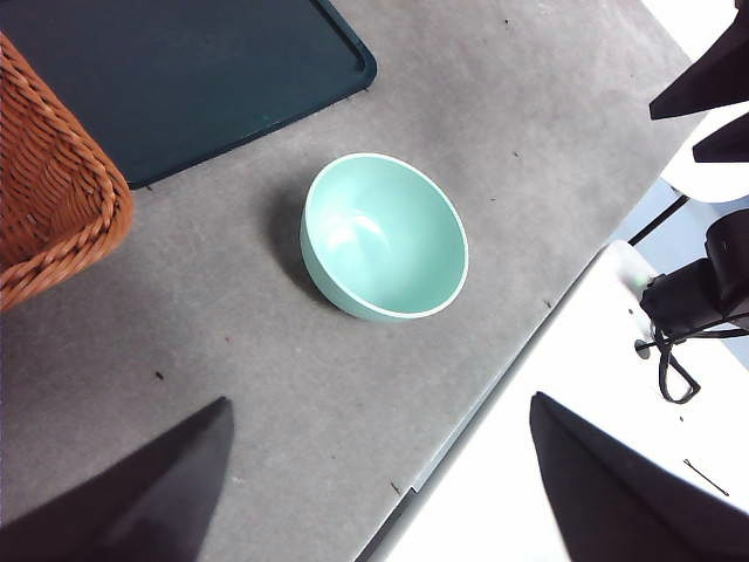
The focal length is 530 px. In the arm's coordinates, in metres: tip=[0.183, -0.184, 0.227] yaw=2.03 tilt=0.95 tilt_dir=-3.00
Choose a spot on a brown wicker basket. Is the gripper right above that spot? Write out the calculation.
Brown wicker basket: at (66, 201)
Where the gripper would land: (231, 515)
Error right in the image ≈ -0.112 m
Error up in the image ≈ 0.140 m
Image right, in the arm's axes = (cos(yaw), sin(yaw)) = (cos(2.03), sin(2.03)) = (-0.443, 0.896)
Image up, in the arm's axes = (-sin(yaw), cos(yaw)) = (-0.896, -0.443)
Move = error right × image right + error up × image up = -0.112 × (-0.443, 0.896) + 0.140 × (-0.896, -0.443) = (-0.076, -0.162) m
New position = tip + move = (0.183, -0.184) + (-0.076, -0.162) = (0.107, -0.346) m
Distance to move = √((-0.076)² + (-0.162)²) = 0.179 m
Lined up (within 0.02 m)? 0.179 ≥ 0.02, so no
